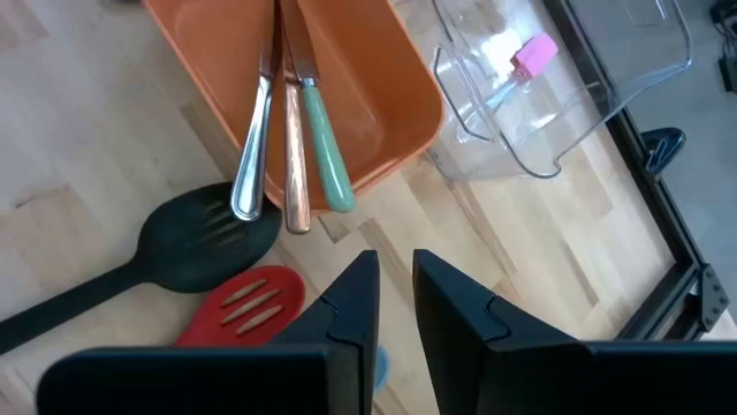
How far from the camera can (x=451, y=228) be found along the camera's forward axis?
359 millimetres

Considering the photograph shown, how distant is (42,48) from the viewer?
254 mm

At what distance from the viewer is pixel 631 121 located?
0.445m

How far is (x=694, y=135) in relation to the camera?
1965 millimetres

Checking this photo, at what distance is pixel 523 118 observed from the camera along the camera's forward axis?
404 millimetres

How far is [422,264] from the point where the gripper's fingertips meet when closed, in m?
0.014

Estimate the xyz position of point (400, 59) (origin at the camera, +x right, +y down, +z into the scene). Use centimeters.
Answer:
(2.5, -10.8, 28.0)

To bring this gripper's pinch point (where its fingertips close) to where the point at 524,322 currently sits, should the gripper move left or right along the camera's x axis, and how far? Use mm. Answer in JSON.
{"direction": "right", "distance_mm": 17}

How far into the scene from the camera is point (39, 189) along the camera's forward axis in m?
0.246

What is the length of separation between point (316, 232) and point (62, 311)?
0.176 metres

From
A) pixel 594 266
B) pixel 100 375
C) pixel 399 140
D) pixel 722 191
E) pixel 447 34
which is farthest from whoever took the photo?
pixel 722 191

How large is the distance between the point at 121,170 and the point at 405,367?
27.6 centimetres

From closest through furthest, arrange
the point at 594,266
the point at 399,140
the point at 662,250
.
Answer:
the point at 399,140, the point at 594,266, the point at 662,250

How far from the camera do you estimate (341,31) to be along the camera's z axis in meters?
0.312

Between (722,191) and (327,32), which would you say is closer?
(327,32)

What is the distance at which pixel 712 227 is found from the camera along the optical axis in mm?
1937

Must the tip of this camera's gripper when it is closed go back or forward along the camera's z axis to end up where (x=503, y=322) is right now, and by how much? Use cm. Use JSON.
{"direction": "back", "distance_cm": 4.4}

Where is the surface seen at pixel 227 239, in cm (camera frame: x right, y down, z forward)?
(-9.9, 2.5, 26.5)

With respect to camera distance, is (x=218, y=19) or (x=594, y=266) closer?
(x=218, y=19)

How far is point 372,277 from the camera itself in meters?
0.086

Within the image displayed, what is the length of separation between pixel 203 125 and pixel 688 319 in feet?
1.902

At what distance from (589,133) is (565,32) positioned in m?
0.119

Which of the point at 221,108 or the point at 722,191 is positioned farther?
the point at 722,191

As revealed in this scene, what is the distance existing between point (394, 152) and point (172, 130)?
0.557 ft

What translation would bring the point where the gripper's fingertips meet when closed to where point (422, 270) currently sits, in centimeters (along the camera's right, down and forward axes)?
(0.3, -0.2, -1.5)

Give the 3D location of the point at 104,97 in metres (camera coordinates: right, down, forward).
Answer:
(-0.188, -0.076, 0.265)

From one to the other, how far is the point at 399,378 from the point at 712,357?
1.056 feet
